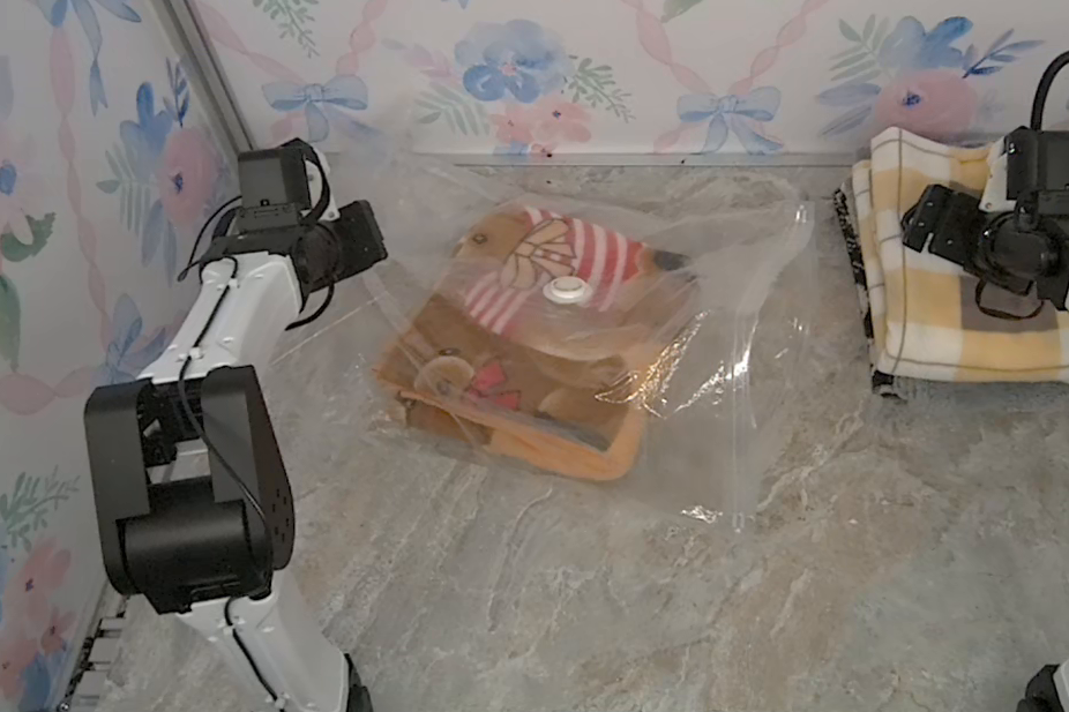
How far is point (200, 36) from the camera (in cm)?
108.7
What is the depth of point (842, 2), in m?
1.076
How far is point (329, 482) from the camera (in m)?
0.935
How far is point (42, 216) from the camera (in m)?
0.823
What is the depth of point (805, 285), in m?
1.109
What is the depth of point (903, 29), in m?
1.112
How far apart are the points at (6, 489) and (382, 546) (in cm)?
34.1
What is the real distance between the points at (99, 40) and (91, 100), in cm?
7.0
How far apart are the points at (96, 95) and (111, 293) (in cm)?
21.4
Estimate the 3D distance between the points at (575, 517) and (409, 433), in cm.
20.3
